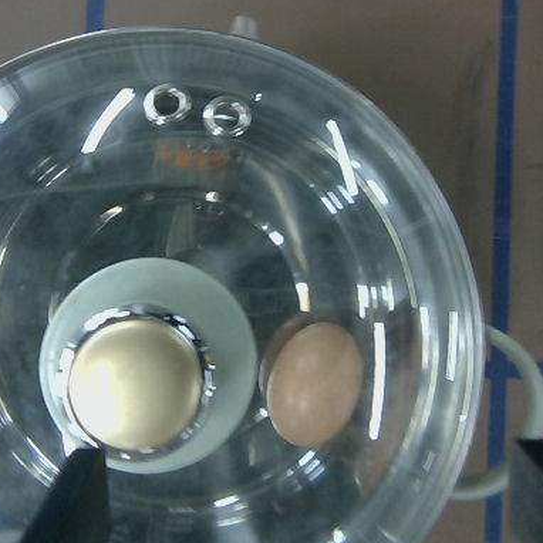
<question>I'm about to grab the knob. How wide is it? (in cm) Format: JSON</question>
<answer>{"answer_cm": 3.7}</answer>
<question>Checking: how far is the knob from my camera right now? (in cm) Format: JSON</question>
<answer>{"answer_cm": 18.2}</answer>
